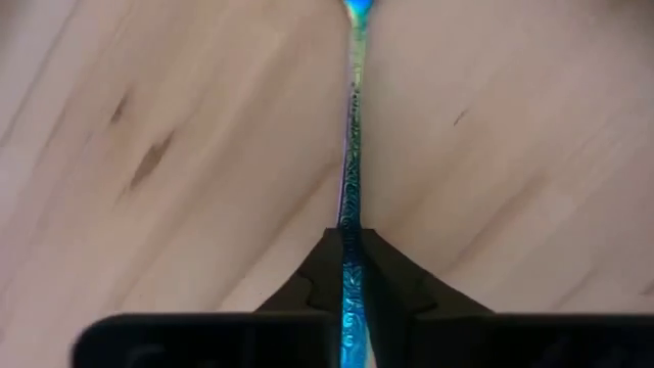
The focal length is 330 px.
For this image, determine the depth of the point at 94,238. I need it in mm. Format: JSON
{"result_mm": 125}
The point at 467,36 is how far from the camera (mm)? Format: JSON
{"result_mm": 97}
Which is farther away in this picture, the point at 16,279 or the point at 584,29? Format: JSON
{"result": "point at 16,279"}
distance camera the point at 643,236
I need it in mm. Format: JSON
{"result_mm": 100}
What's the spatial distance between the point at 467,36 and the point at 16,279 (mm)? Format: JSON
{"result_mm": 190}
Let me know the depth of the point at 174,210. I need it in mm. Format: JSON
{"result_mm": 119}
